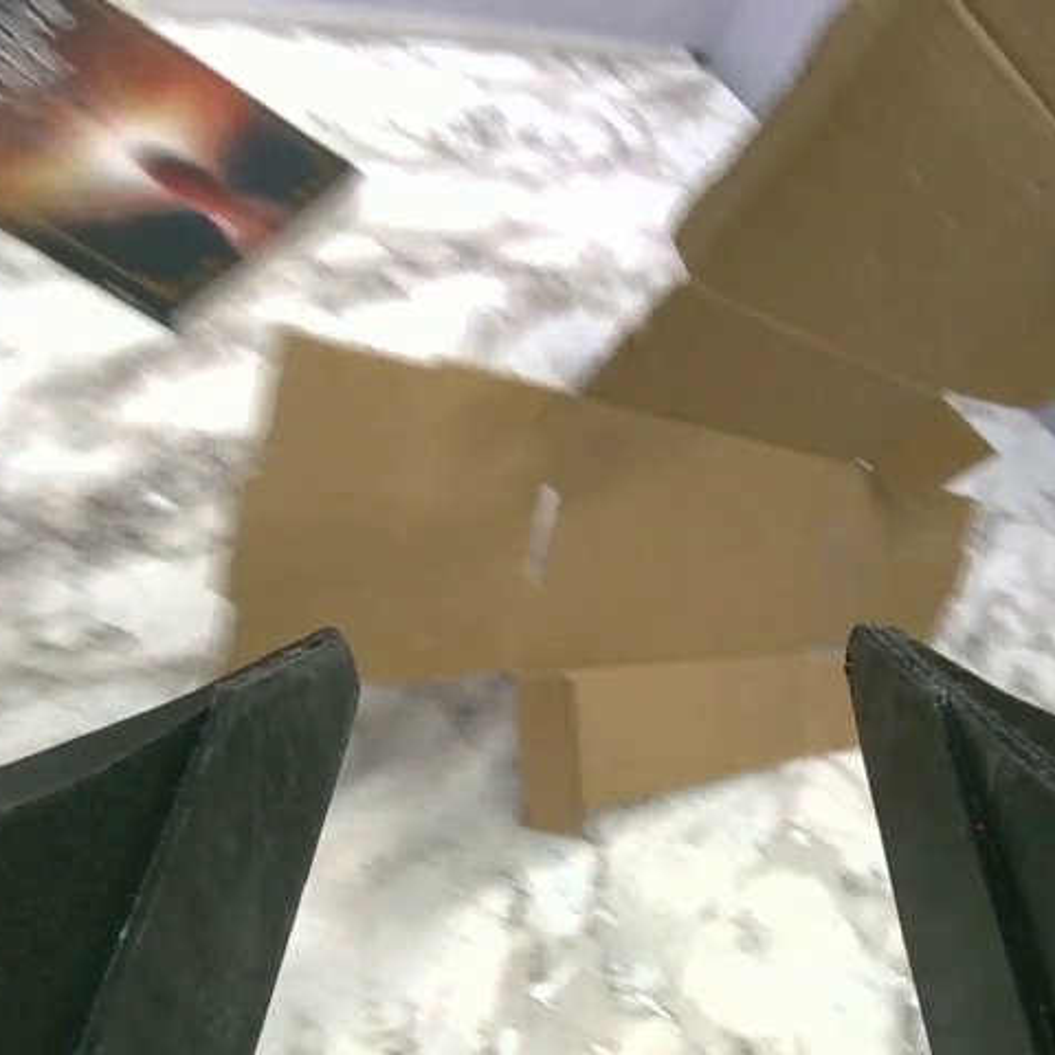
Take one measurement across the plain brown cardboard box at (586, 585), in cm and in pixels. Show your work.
Physical size ~ 14.6 cm
Edge pixels: (528, 822), (629, 412)
Apparent size = sqrt((629 - 528)**2 + (822 - 412)**2) = 422 px
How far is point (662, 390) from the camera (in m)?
0.28
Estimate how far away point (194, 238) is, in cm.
38.4
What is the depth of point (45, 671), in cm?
26.8
